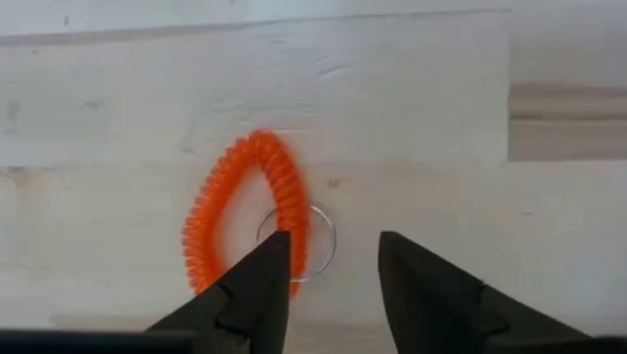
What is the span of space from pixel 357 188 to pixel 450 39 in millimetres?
51

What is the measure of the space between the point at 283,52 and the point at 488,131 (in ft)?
0.215

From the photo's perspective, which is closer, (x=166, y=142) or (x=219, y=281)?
(x=219, y=281)

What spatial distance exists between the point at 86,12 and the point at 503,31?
0.419 ft

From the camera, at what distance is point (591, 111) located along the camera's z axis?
0.122 metres

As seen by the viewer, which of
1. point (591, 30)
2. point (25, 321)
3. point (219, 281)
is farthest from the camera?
point (25, 321)

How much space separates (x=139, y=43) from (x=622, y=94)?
14.4cm

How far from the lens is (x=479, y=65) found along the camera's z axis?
4.83 inches

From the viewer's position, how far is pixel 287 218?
0.130 m

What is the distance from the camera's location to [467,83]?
0.124m

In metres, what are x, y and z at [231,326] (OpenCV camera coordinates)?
(-0.012, 0.021, 0.059)

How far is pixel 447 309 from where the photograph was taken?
2.70 inches

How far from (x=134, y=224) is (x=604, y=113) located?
0.483 feet

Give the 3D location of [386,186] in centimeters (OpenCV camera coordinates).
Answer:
(2.2, 0.3, 12.9)

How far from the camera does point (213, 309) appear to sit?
0.064m

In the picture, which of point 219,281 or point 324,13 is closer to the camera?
point 219,281

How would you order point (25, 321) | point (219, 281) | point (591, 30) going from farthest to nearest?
point (25, 321), point (591, 30), point (219, 281)

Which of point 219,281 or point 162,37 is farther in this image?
point 162,37

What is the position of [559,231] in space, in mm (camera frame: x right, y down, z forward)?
(73, 16, 126)

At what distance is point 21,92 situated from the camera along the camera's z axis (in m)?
0.135

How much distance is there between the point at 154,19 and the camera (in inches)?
5.06

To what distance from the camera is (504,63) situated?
12.2 centimetres
